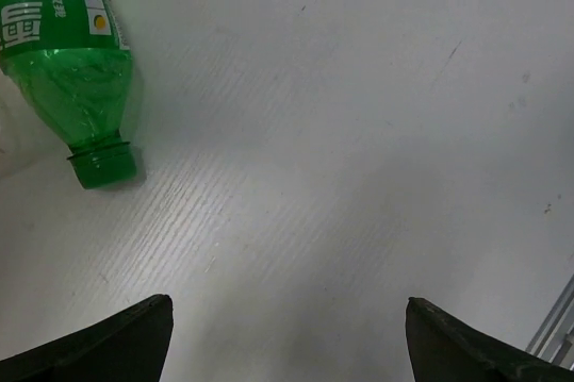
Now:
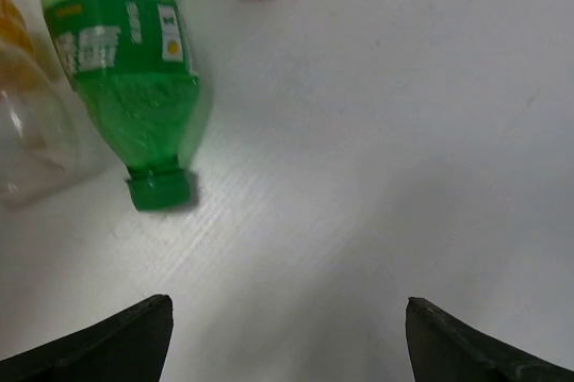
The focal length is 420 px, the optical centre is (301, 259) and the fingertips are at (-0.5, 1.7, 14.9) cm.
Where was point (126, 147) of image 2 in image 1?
[64, 124]
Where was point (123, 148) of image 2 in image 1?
[61, 126]
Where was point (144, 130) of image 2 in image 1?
[81, 106]
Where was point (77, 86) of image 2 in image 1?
[6, 67]
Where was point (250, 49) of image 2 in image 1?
[178, 23]
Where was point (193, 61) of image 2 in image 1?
[122, 35]
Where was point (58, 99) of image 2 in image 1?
out of view
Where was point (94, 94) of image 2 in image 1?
[25, 72]
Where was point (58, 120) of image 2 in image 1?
out of view
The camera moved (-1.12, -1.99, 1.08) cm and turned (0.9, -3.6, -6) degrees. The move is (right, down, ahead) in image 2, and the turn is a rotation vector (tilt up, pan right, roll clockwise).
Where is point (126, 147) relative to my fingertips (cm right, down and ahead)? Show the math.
Match in image 1: (64, 124)
Lens distortion: small
Corrected for the turn = (64, 124) rotated by (-0.9, 3.6, 6) degrees = (113, 114)
Parallax in y = 114 − 147 = -33 px
Pixels from centre = 114 − 259 = -145 px
Depth = (focal length × move down − pixels from centre × move ahead) / parallax = (420 × (-1.99) − (-145) × 1.08) / (-33) = (-835.8 − (-156.6)) / (-33) = -679.2 / (-33) = 20.6 cm
Right of the camera ≈ -8.7 cm
Down from the camera ≈ -5.6 cm
From the fingertips = (right, down, depth) − fingertips = (-8.7, -5.6, 20.6) − (-0.5, 1.7, 14.9) = (-8.2, -7.3, 5.7) cm
Between the fingers? no
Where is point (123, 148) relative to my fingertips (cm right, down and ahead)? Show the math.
Match in image 1: (61, 126)
Lens distortion: small
Corrected for the turn = (61, 126) rotated by (-0.9, 3.6, 6) degrees = (110, 115)
Parallax in y = 115 − 148 = -33 px
Pixels from centre = 115 − 259 = -144 px
Depth = (focal length × move down − pixels from centre × move ahead) / parallax = (420 × (-1.99) − (-144) × 1.08) / (-33) = (-835.8 − (-155.52)) / (-33) = -680.28 / (-33) = 20.6 cm
Right of the camera ≈ -8.9 cm
Down from the camera ≈ -5.5 cm
From the fingertips = (right, down, depth) − fingertips = (-8.9, -5.5, 20.6) − (-0.5, 1.7, 14.9) = (-8.4, -7.2, 5.7) cm
Between the fingers? no
